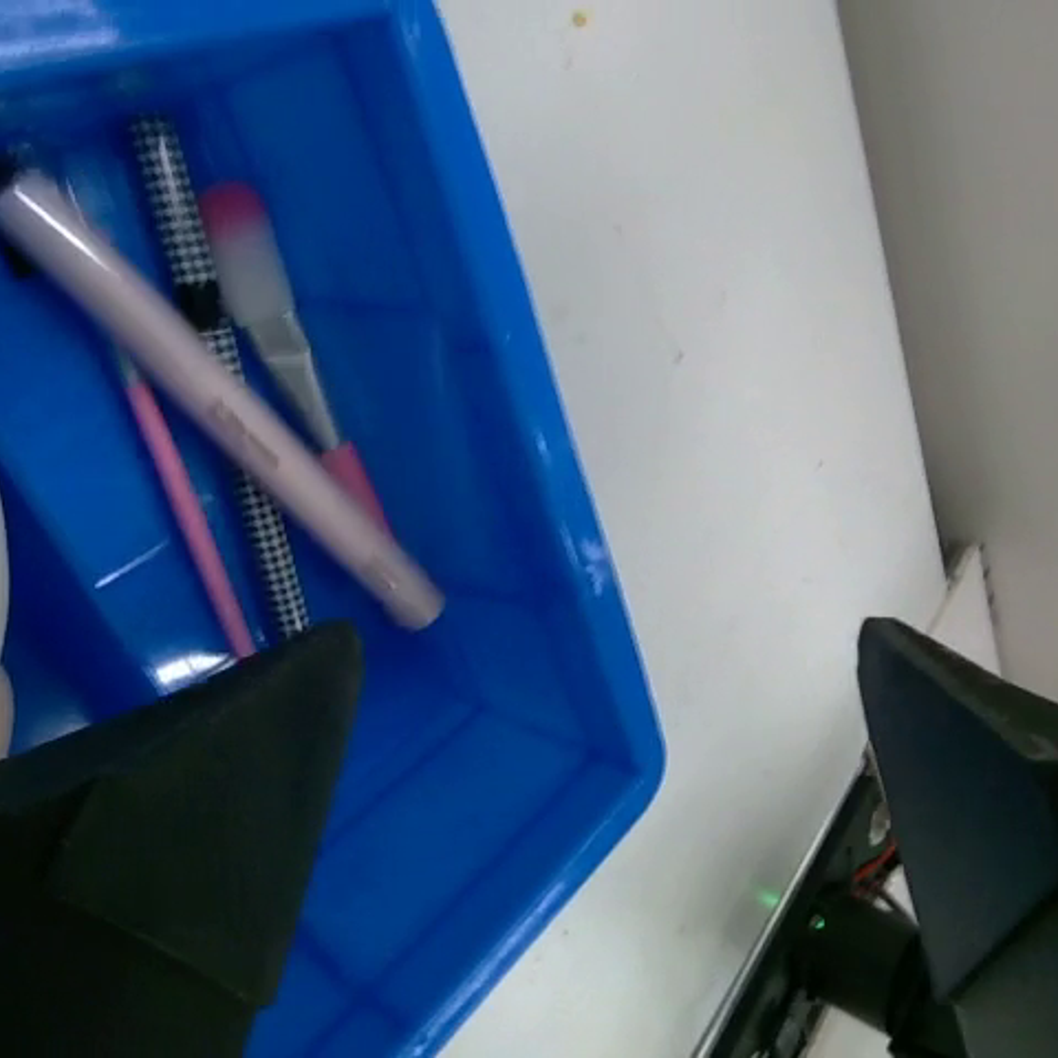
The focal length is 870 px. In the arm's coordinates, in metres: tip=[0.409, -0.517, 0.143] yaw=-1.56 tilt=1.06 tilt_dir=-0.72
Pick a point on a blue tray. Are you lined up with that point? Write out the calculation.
Blue tray: at (505, 761)
Spot straight below the gripper: (292, 560)
Error right in the picture ≈ 0.046 m
Error up in the picture ≈ -0.064 m
Picture right, in the arm's axes = (cos(yaw), sin(yaw)) = (cos(-1.56), sin(-1.56)) = (0.011, -1.000)
Picture up, in the arm's axes = (-sin(yaw), cos(yaw)) = (1.000, 0.011)
Move = error right * picture right + error up * picture up = 0.046 * (0.011, -1.000) + (-0.064) * (1.000, 0.011) = (-0.063, -0.047) m
New position = tip + move = (0.409, -0.517) + (-0.063, -0.047) = (0.346, -0.564) m
Distance to move = sqrt((-0.063)^2 + (-0.047)^2) = 0.079 m
Lined up (within 0.02 m)? 0.079 >= 0.02, so no
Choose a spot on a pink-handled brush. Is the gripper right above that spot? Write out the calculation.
Pink-handled brush: at (256, 287)
Spot straight below the gripper: (292, 560)
Error right in the picture ≈ -0.007 m
Error up in the picture ≈ 0.065 m
Picture right, in the arm's axes = (cos(yaw), sin(yaw)) = (cos(-1.56), sin(-1.56)) = (0.011, -1.000)
Picture up, in the arm's axes = (-sin(yaw), cos(yaw)) = (1.000, 0.011)
Move = error right * picture right + error up * picture up = -0.007 * (0.011, -1.000) + 0.065 * (1.000, 0.011) = (0.065, 0.008) m
New position = tip + move = (0.409, -0.517) + (0.065, 0.008) = (0.474, -0.509) m
Distance to move = sqrt(0.065^2 + 0.008^2) = 0.065 m
Lined up (within 0.02 m)? 0.065 >= 0.02, so no
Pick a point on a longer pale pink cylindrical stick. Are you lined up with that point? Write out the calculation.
Longer pale pink cylindrical stick: at (29, 210)
Spot straight below the gripper: (292, 560)
Error right in the picture ≈ -0.050 m
Error up in the picture ≈ 0.077 m
Picture right, in the arm's axes = (cos(yaw), sin(yaw)) = (cos(-1.56), sin(-1.56)) = (0.011, -1.000)
Picture up, in the arm's axes = (-sin(yaw), cos(yaw)) = (1.000, 0.011)
Move = error right * picture right + error up * picture up = -0.050 * (0.011, -1.000) + 0.077 * (1.000, 0.011) = (0.076, 0.051) m
New position = tip + move = (0.409, -0.517) + (0.076, 0.051) = (0.485, -0.466) m
Distance to move = sqrt(0.076^2 + 0.051^2) = 0.092 m
Lined up (within 0.02 m)? 0.092 >= 0.02, so no
